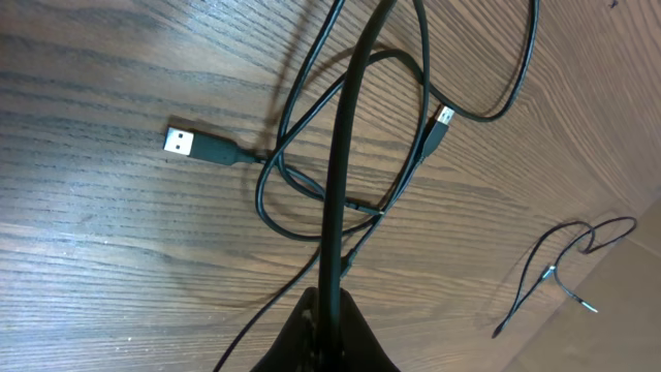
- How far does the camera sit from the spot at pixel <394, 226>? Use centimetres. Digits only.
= 30.9
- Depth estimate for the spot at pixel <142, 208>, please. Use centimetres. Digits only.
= 18.8
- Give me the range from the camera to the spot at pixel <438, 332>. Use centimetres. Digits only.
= 49.9
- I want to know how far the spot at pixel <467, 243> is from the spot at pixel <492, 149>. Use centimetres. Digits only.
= 12.8
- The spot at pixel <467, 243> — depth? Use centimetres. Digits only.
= 39.6
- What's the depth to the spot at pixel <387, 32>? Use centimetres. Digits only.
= 20.5
